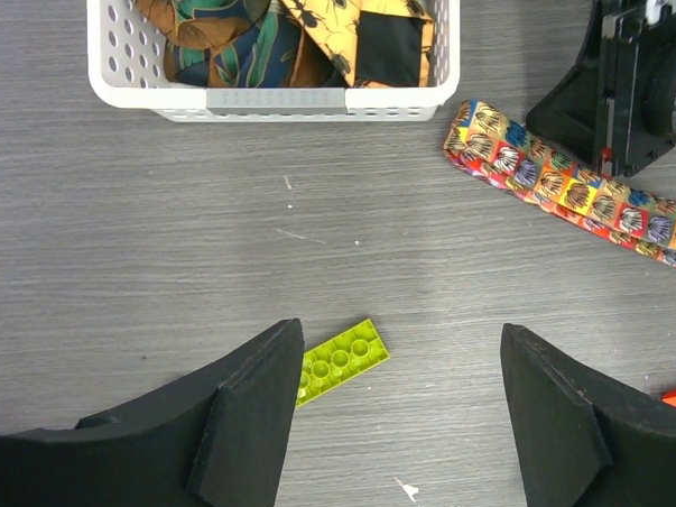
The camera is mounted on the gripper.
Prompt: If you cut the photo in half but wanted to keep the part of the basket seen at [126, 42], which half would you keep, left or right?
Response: Left.

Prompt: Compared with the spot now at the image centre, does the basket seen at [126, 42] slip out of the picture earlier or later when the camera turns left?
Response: Later.

